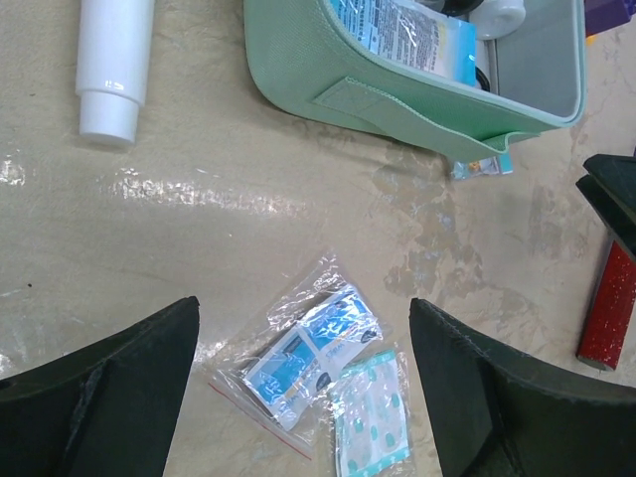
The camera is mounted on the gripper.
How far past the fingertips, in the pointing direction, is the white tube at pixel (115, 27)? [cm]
12.0

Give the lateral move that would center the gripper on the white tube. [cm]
9.1 left

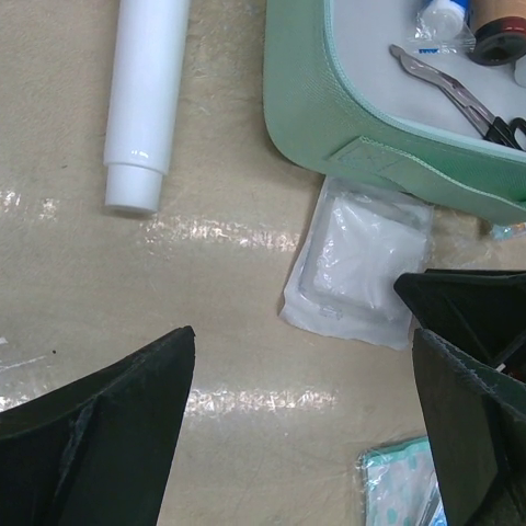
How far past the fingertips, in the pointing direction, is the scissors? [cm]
21.4

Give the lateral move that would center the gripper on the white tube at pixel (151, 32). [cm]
7.7 left

